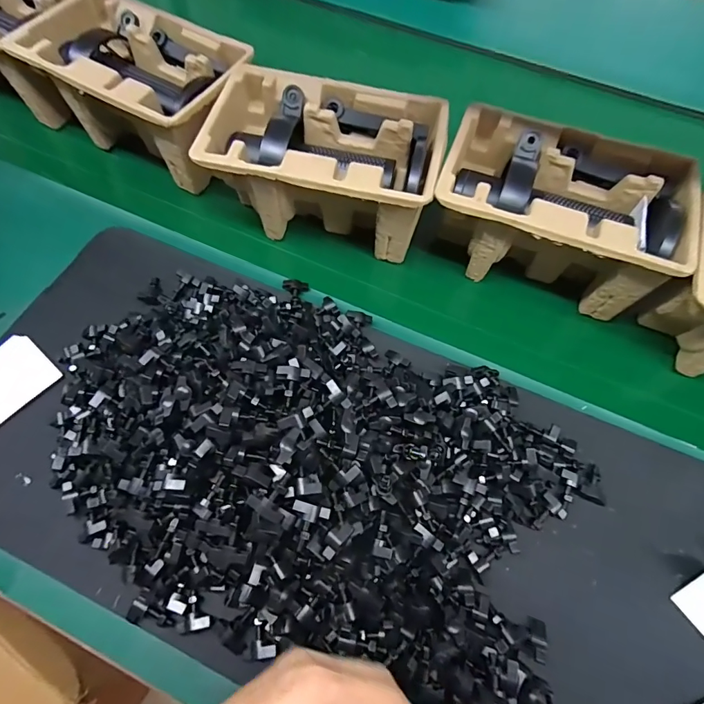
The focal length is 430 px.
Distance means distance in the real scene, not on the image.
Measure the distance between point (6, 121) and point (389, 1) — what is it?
0.752m

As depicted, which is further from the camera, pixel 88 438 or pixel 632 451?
pixel 632 451

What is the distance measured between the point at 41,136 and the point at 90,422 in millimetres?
478

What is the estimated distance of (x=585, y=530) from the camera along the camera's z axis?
348 millimetres

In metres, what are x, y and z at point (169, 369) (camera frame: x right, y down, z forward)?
(-0.141, 0.014, 0.329)

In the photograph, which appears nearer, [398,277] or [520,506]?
[520,506]

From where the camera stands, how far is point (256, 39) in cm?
91.4

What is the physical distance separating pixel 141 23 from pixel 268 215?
27.6 cm

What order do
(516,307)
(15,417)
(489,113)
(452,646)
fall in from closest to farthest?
(452,646) → (15,417) → (489,113) → (516,307)

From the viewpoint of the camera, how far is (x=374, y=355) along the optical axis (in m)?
0.404

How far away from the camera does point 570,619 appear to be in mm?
320

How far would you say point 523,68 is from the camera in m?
0.937

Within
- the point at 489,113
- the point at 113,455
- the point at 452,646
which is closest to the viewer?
the point at 452,646

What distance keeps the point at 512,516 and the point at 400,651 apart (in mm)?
133

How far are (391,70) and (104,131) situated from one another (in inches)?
29.28

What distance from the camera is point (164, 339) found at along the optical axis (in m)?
0.350

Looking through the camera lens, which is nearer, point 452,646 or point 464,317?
point 452,646

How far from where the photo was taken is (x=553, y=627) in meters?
0.317

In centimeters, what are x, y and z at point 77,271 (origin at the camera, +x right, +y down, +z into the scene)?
(-28.4, -8.3, 44.2)

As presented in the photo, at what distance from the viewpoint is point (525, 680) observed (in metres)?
0.297

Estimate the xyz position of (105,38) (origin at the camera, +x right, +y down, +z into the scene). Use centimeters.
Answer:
(-26.9, -34.3, 46.7)

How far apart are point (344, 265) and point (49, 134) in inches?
17.99

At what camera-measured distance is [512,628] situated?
30.5cm
